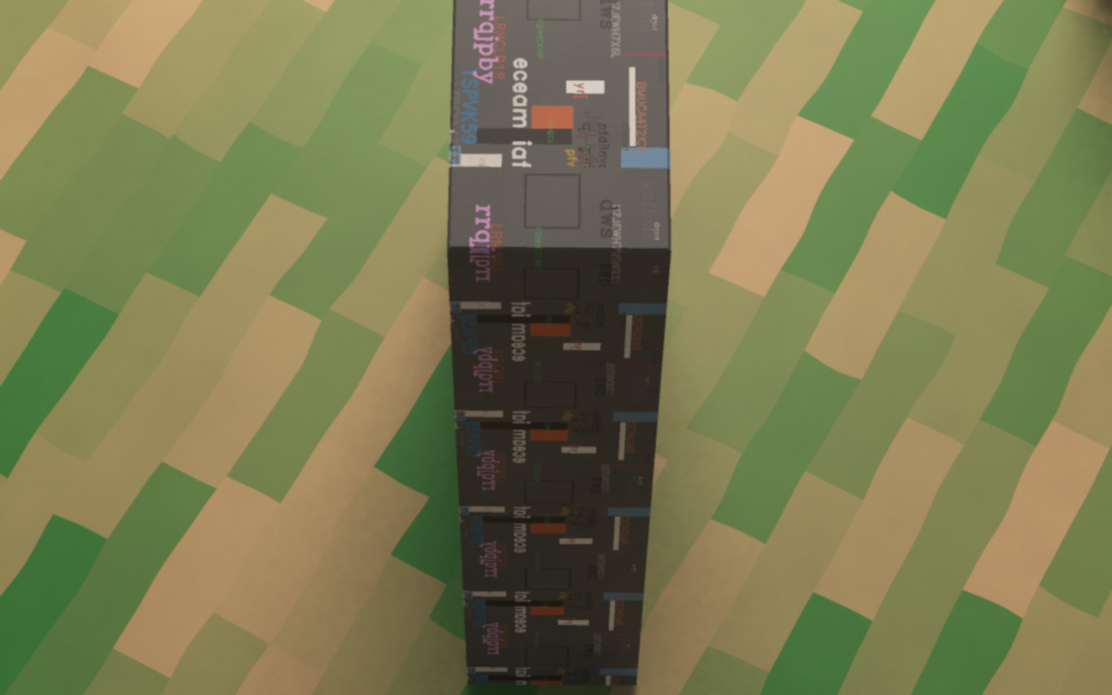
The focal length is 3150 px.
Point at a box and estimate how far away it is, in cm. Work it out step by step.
Pixel: (557, 327)
Endpoints: (451, 342), (663, 342)
Size in pixels = 663 − 451 = 212 px
Real size ≈ 5.5 cm
Depth = focal length × real size ÷ size in pixels = 3150 × 5.5 ÷ 212 = 81.7 cm
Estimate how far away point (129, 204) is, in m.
1.117
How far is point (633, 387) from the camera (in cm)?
84.3
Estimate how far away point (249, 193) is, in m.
1.120
